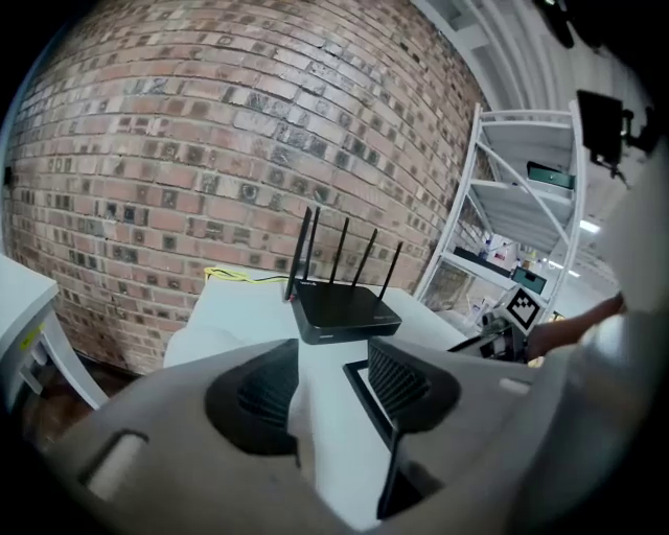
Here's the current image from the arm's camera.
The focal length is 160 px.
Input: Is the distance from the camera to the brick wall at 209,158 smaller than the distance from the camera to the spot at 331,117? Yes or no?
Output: Yes.
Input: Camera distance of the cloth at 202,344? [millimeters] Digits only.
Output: 174
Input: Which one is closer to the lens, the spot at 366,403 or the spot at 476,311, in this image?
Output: spot at 366,403
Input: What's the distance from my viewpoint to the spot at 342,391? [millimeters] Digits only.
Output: 192
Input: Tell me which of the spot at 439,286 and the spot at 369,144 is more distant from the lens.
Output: spot at 439,286
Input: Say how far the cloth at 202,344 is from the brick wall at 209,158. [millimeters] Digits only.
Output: 419
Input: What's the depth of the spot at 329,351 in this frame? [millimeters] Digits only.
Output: 261
